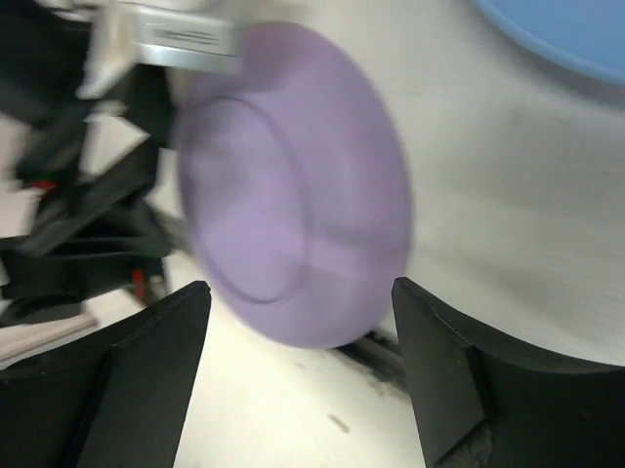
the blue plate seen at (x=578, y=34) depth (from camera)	4.1 inches
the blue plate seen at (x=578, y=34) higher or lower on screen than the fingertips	higher
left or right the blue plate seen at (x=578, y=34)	right
